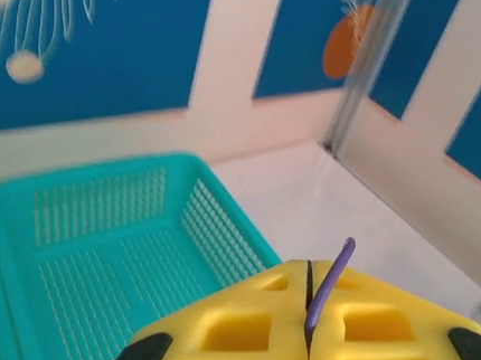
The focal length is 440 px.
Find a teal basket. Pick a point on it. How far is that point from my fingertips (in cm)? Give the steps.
Where the fingertips would meet: pixel (311, 283), depth ≈ 9.4 cm
Teal basket: pixel (107, 246), depth ≈ 57.9 cm
Forward = object depth − fingertip depth = 57.9 − 9.4 = 48.5 cm
Right of the fingertips ≈ -26.1 cm
Down from the fingertips ≈ 13.3 cm
Distance = √(forward² + right² + down²) = √(48.5² + (-26.1)² + 13.3²) = 56.7 cm
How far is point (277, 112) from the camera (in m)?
0.851
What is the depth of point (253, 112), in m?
0.803
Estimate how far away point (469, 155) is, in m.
0.805
